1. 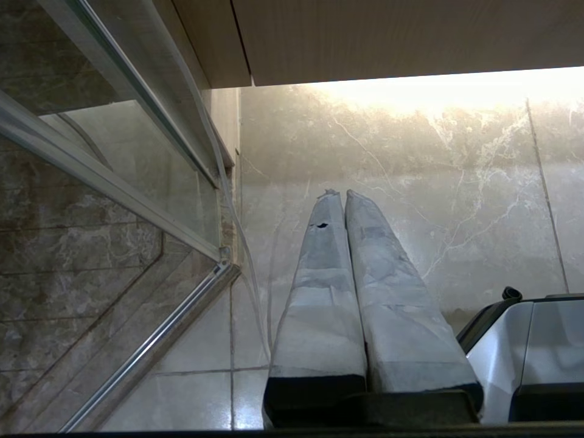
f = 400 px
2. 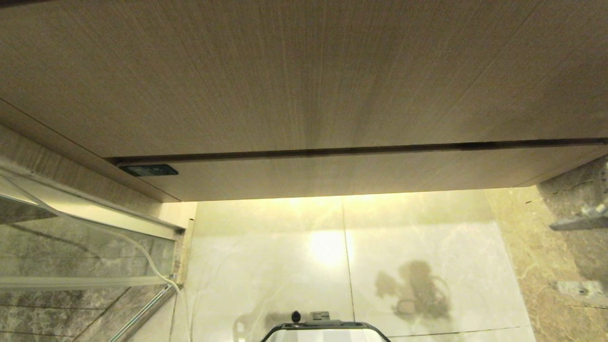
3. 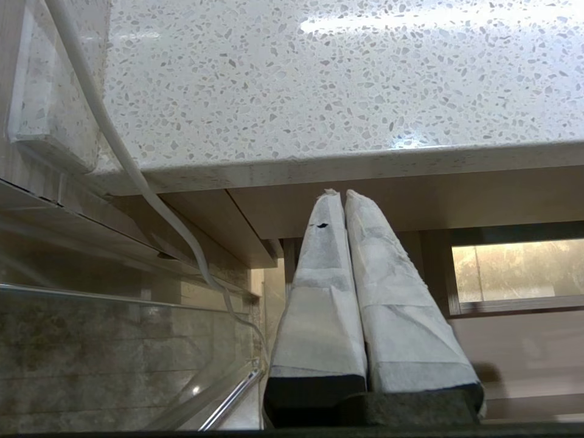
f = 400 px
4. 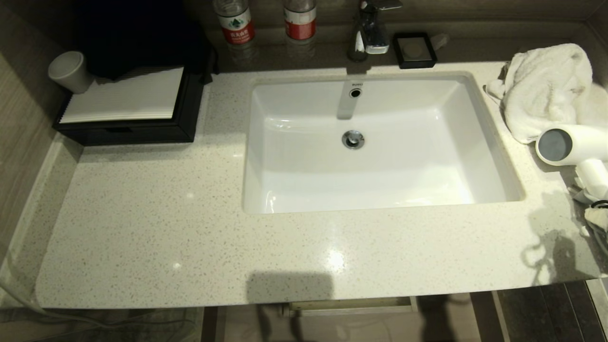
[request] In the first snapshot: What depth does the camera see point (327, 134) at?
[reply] about 73.0 cm
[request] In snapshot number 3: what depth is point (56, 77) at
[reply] about 19.3 cm
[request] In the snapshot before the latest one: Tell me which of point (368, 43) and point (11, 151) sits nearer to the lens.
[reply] point (11, 151)
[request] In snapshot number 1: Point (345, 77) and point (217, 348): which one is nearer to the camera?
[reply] point (345, 77)
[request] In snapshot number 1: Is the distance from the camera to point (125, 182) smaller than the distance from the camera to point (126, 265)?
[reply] yes
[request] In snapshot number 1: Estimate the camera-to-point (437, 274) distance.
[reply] about 65.7 cm
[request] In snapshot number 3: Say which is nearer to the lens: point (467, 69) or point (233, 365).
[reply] point (467, 69)
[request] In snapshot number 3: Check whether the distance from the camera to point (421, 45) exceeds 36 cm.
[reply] no
